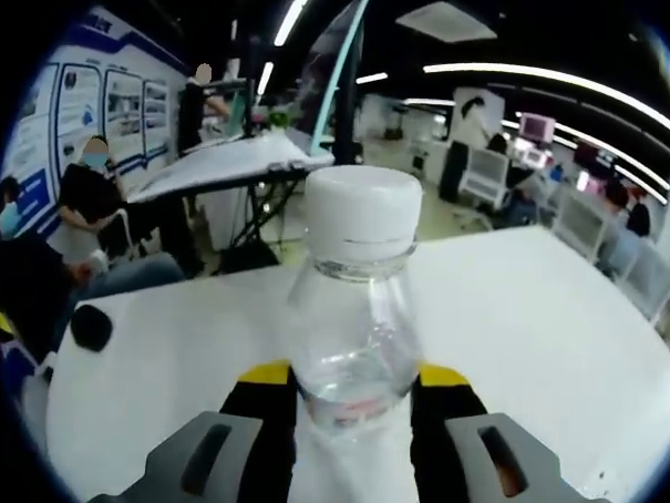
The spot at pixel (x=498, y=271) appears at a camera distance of 33 cm.
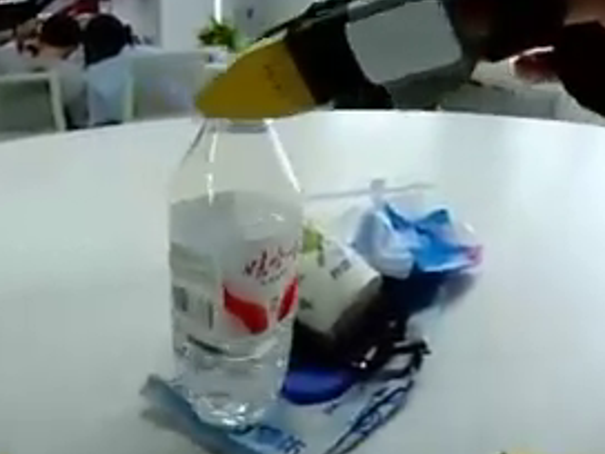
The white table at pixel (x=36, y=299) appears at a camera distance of 34 cm.
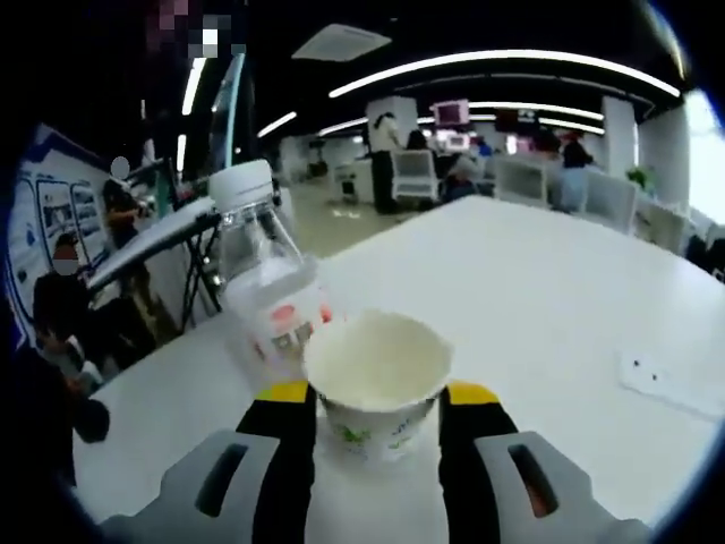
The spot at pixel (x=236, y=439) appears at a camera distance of 5 cm.
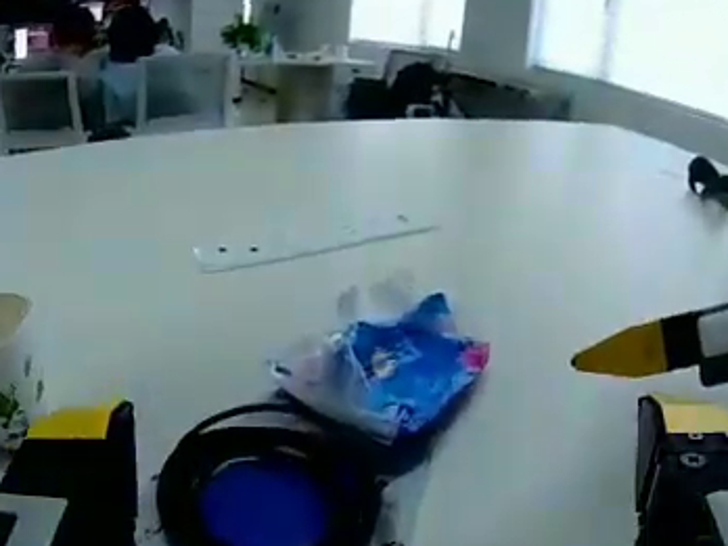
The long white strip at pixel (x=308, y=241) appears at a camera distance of 49 cm.
